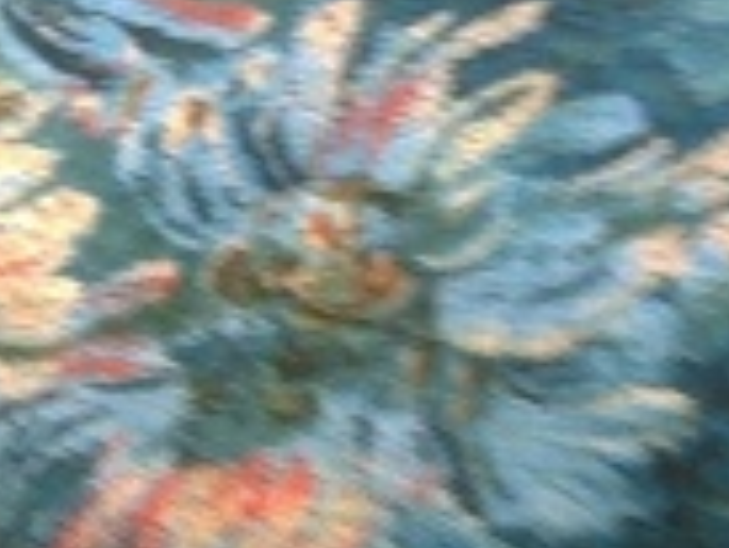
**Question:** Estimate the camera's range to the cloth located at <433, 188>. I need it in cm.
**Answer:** About 15.6 cm.

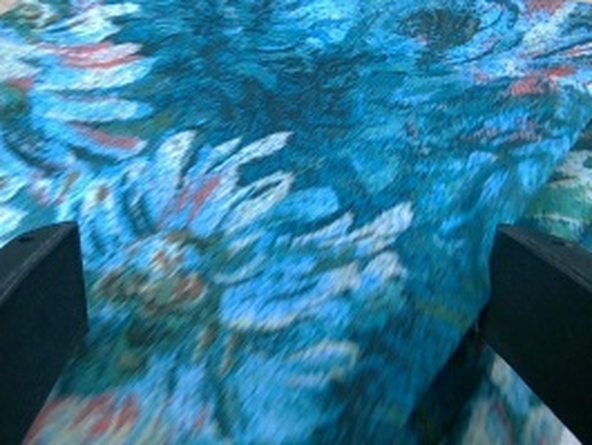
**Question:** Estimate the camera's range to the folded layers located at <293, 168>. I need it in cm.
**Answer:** About 13.1 cm.

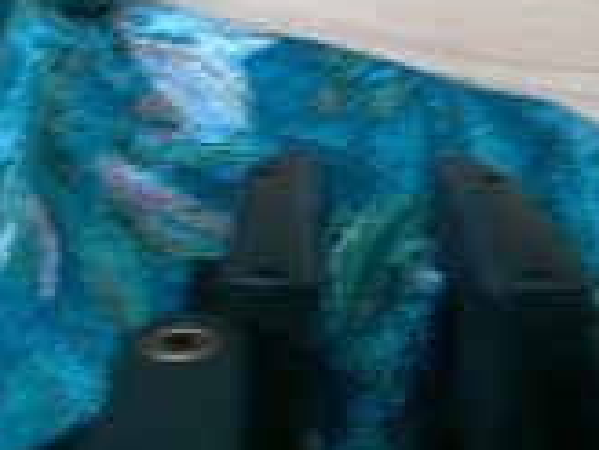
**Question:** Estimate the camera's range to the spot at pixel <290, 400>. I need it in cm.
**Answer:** About 7.8 cm.

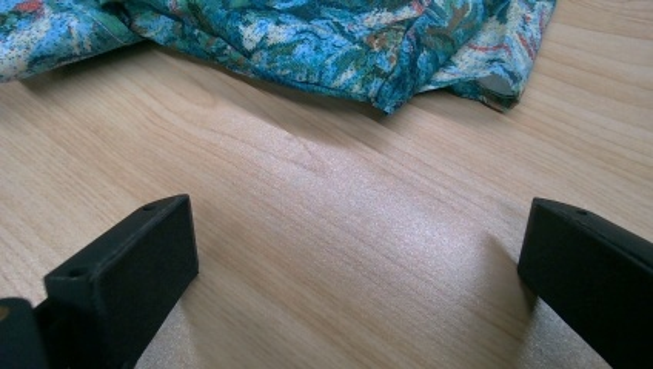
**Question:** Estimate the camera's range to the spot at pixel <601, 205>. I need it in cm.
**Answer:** About 10.6 cm.

